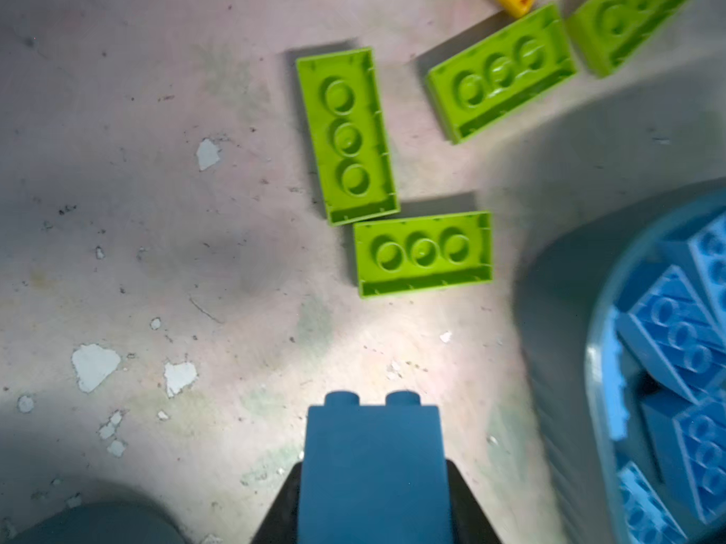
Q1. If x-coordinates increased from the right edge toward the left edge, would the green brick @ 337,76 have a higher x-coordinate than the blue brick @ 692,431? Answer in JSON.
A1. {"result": "yes"}

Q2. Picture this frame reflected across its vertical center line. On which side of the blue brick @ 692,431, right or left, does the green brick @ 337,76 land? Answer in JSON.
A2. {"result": "right"}

